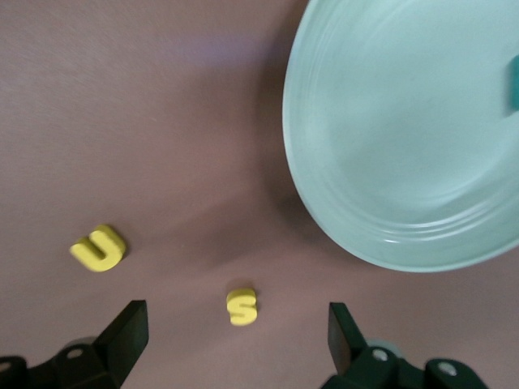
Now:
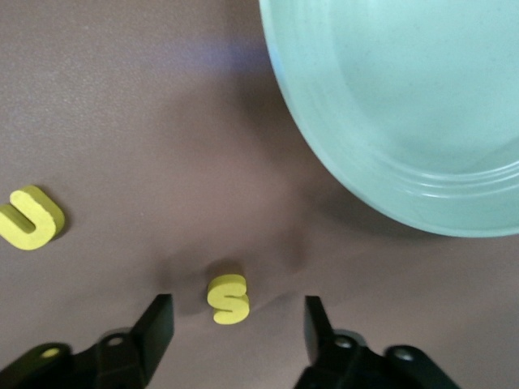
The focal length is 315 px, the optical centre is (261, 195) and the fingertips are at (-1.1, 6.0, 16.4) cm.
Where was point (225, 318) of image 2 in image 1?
[239, 321]
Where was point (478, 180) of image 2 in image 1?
[422, 228]
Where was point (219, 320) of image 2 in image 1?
[234, 322]
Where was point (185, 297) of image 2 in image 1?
[210, 305]
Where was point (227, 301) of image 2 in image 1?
[241, 309]
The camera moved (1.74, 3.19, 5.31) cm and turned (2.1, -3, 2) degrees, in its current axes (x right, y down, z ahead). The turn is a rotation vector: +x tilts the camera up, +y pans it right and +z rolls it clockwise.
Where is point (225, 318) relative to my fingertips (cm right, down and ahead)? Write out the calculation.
Same point in image 1: (239, 321)
Lens distortion: small
Without the rotation = (239, 321) rotated by (-2.1, 3, -2) degrees = (260, 335)
Disparity in x = 260 − 225 = 35 px
Pixels from centre = 260 − 261 = -1 px
Depth = (focal length × move right − pixels from centre × move ahead) / disparity = (315 × 1.74 − (-1) × 5.31) / 35 = (548.1 − (-5.31)) / 35 = 553.41 / 35 = 15.8 cm
Right of the camera = (x − centre x) × depth / focal length = (225 − 261) × 15.8 / 315 = -1.8 cm
Down from the camera = (y − centre y) × depth / focal length = (318 − 195) × 15.8 / 315 = 6.2 cm
Offset = (right, down, depth) − fingertips = (-1.8, 6.2, 15.8) − (-1.1, 6.0, 16.4) = (-0.7, 0.2, -0.6) cm
Between the fingers? yes
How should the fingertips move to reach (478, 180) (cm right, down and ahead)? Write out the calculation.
Same point in image 1: (422, 228)
Lens distortion: small
Without the rotation = (422, 228) rotated by (-2.1, 3, -2) degrees = (445, 235)
Disparity in y = 235 − 180 = 55 px
Pixels from centre = 235 − 195 = 40 px
Depth = (focal length × move down − pixels from centre × move ahead) / disparity = (315 × 3.19 − 40 × 5.31) / 55 = (1004.85 − 212.4) / 55 = 792.45 / 55 = 14.4 cm
Right of the camera ≈ 10.1 cm
Down from the camera ≈ -0.7 cm
Offset = (right, down, depth) − fingertips = (10.1, -0.7, 14.4) − (-1.1, 6.0, 16.4) = (11.2, -6.7, -2.0) cm
Between the fingers? no
